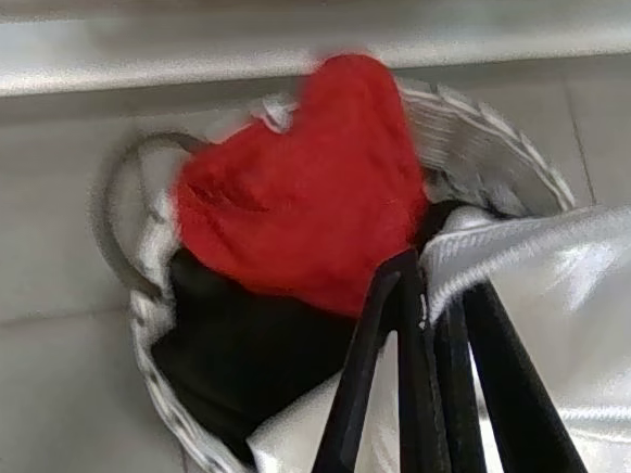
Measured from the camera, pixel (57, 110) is 88.9 centimetres away.
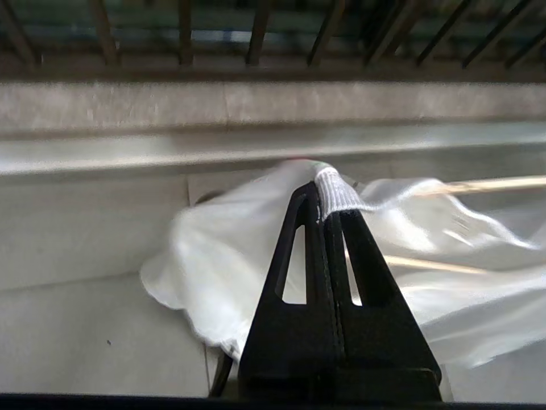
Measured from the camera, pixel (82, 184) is 93.5 centimetres away.
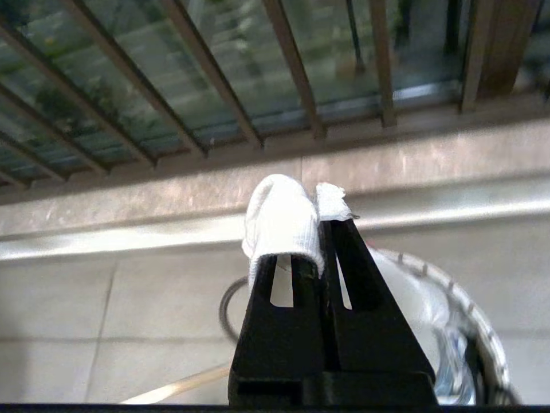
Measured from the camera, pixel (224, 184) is 82.1 centimetres away.
